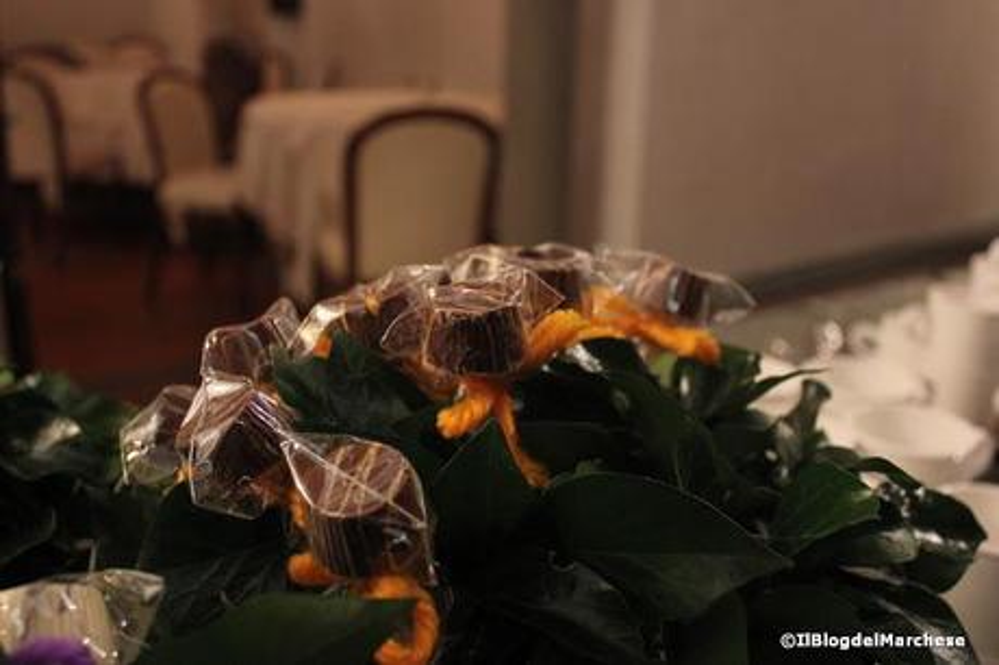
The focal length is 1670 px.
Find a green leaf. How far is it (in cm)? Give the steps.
Pixel: (656, 542)
Edges: (546, 498), (782, 568)
Size in the image = sqrt((782 - 546)^2 + (568 - 498)^2) = 246 px
True size ≈ 7.0 cm
Depth = focal length * true size / size in the image = 1670 * 7.0 / 246 = 47.5 cm
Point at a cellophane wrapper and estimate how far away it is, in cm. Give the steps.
Pixel: (474, 320)
Edges: (391, 353), (552, 290)
Size in the image = sqrt((552 - 391)^2 + (353 - 290)^2) = 173 px
True size ≈ 5.0 cm
Depth = focal length * true size / size in the image = 1670 * 5.0 / 173 = 48.3 cm
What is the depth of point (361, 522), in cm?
45.4
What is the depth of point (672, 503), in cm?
47.1
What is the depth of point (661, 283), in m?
0.532
